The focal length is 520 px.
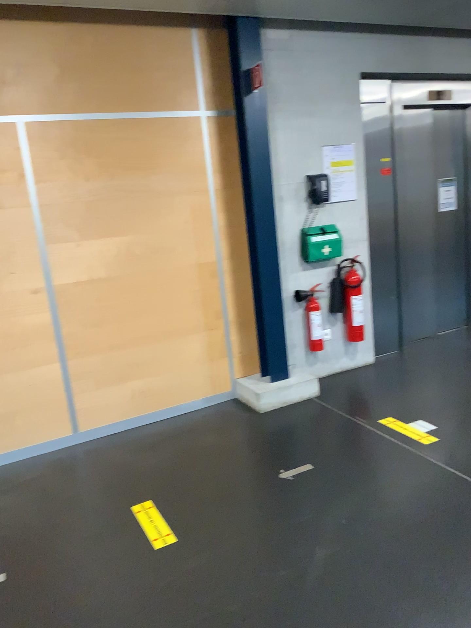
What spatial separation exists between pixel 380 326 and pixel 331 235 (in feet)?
3.30

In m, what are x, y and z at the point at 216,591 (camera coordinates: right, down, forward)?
(-0.07, 1.09, 2.00)

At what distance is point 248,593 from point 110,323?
199 centimetres

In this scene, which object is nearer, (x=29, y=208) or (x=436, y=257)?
(x=29, y=208)

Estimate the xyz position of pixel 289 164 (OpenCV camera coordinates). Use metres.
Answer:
(0.41, -1.05, 3.85)

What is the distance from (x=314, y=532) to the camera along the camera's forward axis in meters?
2.28

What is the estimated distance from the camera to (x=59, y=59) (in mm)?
3113

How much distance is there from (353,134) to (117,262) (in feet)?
6.87

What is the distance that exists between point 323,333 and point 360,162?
139cm

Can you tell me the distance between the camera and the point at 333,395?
12.4 feet

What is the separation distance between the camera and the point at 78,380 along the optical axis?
343 cm

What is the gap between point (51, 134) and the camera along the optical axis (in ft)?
10.3

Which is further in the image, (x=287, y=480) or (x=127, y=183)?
(x=127, y=183)

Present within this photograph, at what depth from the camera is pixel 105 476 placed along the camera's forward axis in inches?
117

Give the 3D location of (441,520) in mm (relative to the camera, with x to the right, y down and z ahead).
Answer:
(901, 927, 2268)

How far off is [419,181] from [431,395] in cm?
203

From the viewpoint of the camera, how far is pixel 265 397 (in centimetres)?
369

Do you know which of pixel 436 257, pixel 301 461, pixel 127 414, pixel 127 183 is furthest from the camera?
pixel 436 257

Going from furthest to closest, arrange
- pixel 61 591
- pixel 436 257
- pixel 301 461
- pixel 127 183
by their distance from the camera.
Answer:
pixel 436 257, pixel 127 183, pixel 301 461, pixel 61 591

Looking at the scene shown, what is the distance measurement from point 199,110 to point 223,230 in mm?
827

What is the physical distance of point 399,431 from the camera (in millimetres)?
3105

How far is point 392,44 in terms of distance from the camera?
4.05 m

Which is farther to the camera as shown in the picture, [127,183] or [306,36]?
[306,36]
